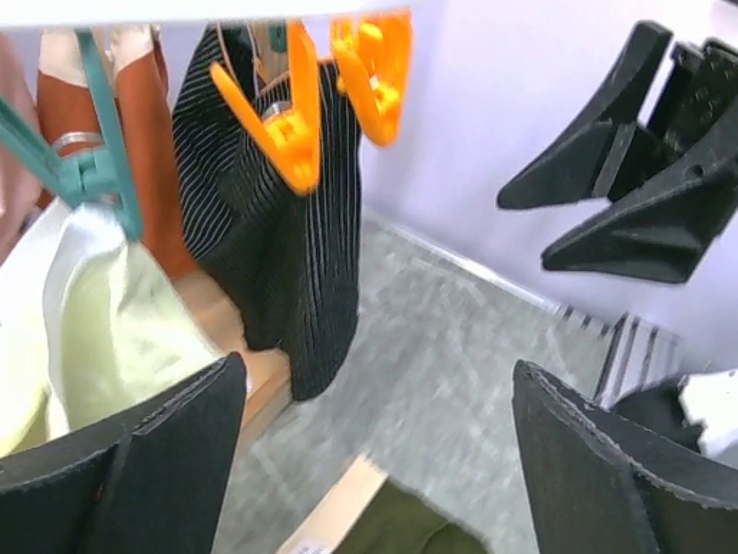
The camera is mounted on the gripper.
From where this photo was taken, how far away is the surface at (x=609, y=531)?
7.7 cm
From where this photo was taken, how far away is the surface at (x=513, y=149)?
77.9 cm
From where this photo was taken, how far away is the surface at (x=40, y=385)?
19.2 cm
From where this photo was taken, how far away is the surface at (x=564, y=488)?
9.9 cm
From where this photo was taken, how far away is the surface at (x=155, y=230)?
57.1 cm
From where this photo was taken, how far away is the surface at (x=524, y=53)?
70.4 cm
